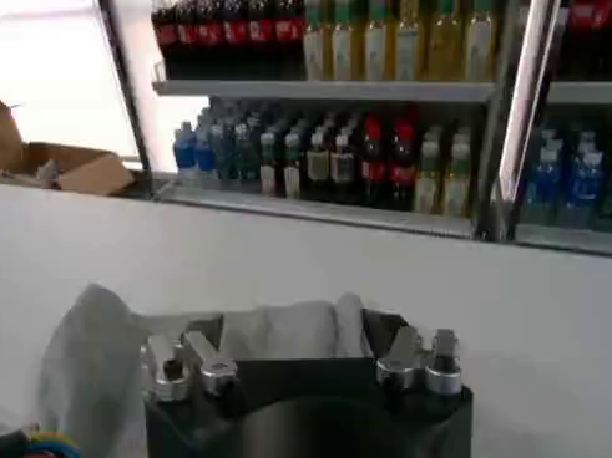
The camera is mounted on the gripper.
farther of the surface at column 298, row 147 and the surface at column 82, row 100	surface at column 82, row 100
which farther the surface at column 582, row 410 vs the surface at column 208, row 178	surface at column 208, row 178
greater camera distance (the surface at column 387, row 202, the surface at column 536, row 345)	surface at column 387, row 202
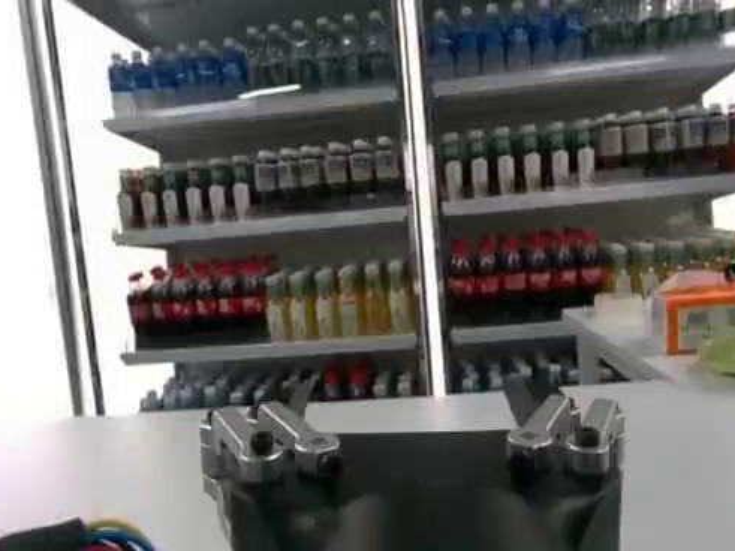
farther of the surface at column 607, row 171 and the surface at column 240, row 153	surface at column 240, row 153
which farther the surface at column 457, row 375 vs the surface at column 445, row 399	surface at column 457, row 375
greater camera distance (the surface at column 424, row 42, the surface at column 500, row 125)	surface at column 500, row 125
